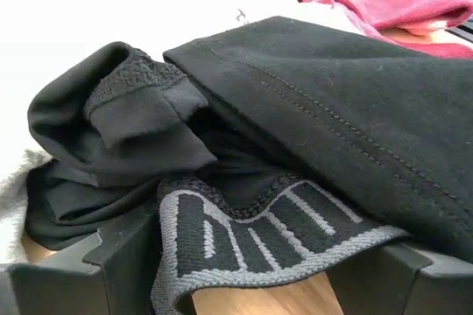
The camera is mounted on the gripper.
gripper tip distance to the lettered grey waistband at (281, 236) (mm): 37
